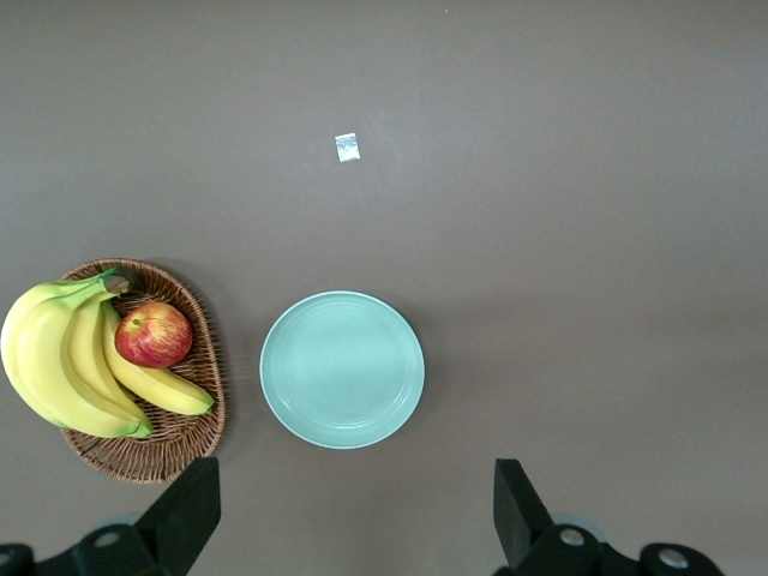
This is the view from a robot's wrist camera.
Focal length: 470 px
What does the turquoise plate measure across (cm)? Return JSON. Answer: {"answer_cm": 19.7}
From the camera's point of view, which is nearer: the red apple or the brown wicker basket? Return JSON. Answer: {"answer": "red apple"}
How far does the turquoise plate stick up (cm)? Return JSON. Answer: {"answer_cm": 1.9}
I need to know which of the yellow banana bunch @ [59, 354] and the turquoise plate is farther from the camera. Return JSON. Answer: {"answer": "turquoise plate"}
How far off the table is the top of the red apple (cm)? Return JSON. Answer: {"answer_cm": 8.1}
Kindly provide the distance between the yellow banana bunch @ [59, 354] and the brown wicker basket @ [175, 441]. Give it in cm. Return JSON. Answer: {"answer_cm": 18.4}
